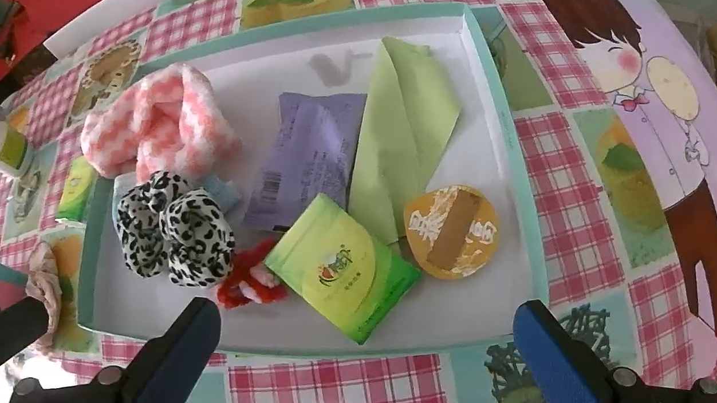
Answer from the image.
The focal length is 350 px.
Input: I'm about to grab the green packet at [330, 260]. How wide is it? Tell me briefly.
Output: Probably around 2.4 inches.
Input: Quick one: depth of the fluffy pink-and-white striped cloth at [164, 123]? Tell me briefly.
Output: Roughly 8.9 inches.
